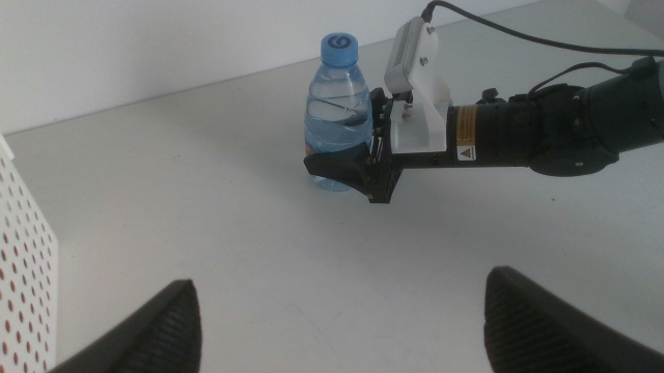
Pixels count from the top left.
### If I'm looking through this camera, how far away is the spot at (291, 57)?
0.647 m.

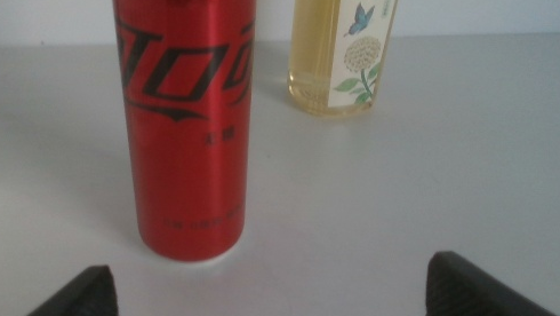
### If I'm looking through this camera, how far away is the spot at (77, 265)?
0.248 m.

